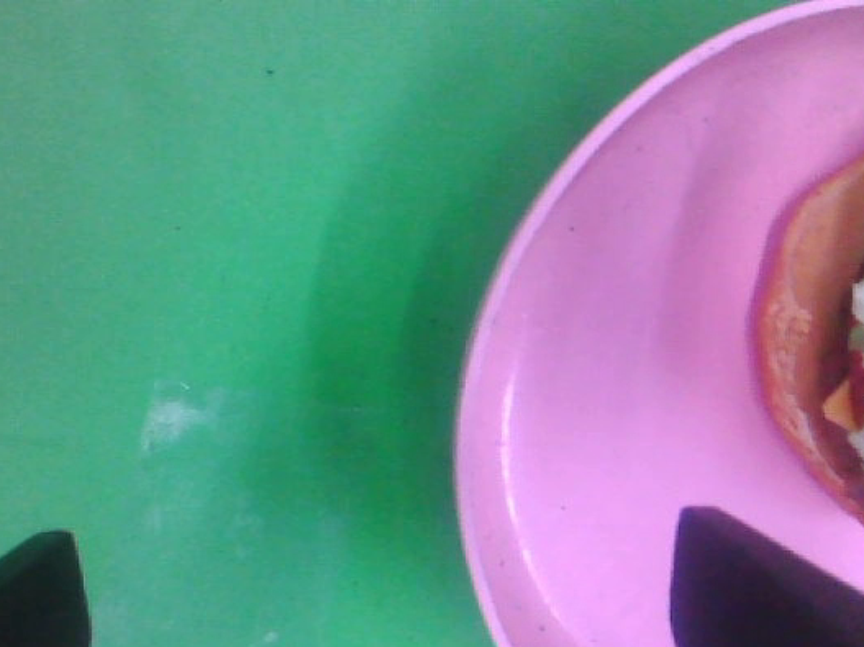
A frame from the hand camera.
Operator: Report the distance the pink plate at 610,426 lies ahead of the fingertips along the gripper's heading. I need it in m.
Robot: 0.094m.
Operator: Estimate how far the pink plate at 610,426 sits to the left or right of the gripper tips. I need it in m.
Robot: Right: 0.066m.
